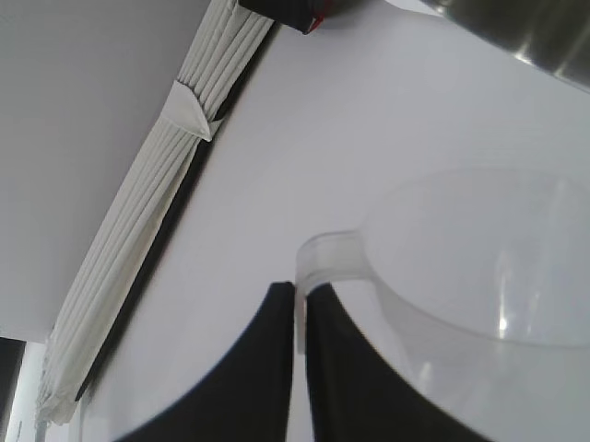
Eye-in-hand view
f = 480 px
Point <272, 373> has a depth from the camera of 0.081 m.
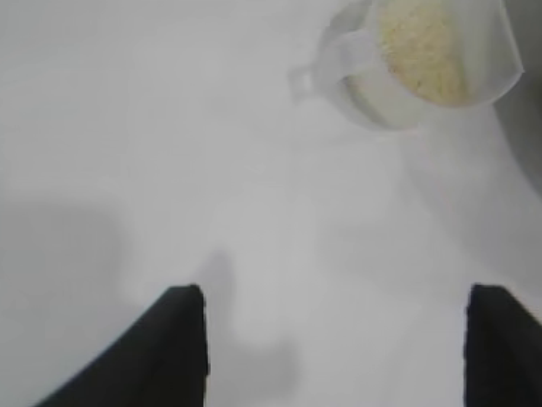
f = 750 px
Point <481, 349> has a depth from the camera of 0.112 m.
